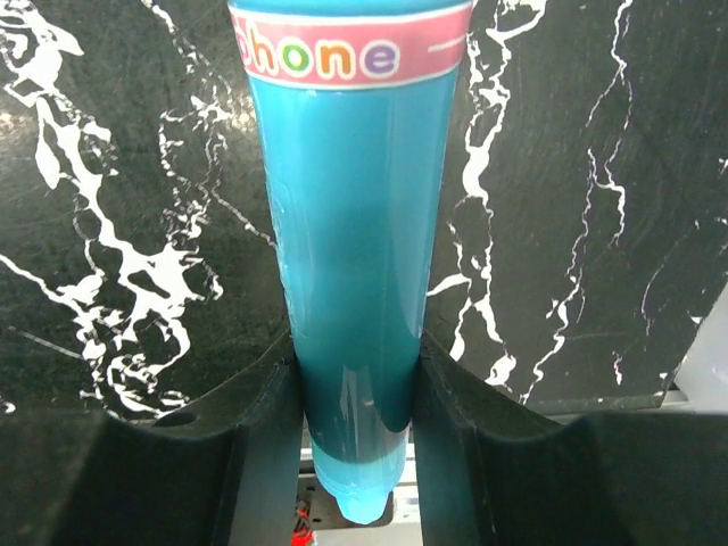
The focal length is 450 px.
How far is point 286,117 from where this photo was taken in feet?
0.225

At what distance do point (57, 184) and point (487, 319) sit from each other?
178 mm

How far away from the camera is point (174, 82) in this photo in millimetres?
137

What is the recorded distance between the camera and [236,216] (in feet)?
0.543

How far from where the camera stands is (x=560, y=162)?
0.159 m

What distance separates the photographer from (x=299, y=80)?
64mm

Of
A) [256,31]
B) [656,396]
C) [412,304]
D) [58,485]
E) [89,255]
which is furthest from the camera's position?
[656,396]

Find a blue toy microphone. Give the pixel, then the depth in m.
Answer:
(352, 228), 0.079 m

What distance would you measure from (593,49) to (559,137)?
0.028 meters

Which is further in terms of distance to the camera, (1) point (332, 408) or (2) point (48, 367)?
(2) point (48, 367)

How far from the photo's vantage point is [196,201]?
0.161 metres

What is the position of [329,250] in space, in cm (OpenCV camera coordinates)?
(-0.7, -0.5, 8.3)

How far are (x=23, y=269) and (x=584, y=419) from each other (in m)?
0.206

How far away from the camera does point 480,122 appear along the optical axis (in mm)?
149

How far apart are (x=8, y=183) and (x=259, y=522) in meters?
0.151

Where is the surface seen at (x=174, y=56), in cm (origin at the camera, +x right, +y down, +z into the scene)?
(-5.7, -6.6, 13.3)

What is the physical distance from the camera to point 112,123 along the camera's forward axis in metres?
0.143

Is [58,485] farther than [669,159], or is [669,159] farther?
[669,159]
